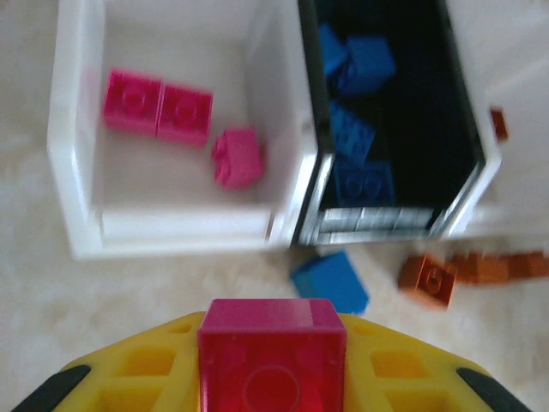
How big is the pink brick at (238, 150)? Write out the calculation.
True size ≈ 3.9 cm
Edge pixels: (238, 129), (238, 188)
Size in pixels = 188 - 129 = 59 px
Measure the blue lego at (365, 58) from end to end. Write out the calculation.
True size ≈ 4.3 cm
Edge pixels: (365, 37), (365, 93)
Size in pixels = 93 - 37 = 56 px
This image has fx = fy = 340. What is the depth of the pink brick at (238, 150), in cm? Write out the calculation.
Depth = focal length · true size / size in pixels = 340 · 3.9 / 59 = 22.5 cm
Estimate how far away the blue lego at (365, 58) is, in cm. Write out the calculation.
Depth = focal length · true size / size in pixels = 340 · 4.3 / 56 = 26.1 cm
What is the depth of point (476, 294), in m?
0.286
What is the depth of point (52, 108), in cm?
14.0
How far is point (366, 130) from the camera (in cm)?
25.7
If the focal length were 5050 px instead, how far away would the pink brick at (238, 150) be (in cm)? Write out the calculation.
Depth = focal length · true size / size in pixels = 5050 · 3.9 / 59 = 333.8 cm
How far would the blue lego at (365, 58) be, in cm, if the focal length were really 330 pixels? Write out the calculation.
Depth = focal length · true size / size in pixels = 330 · 4.3 / 56 = 25.3 cm
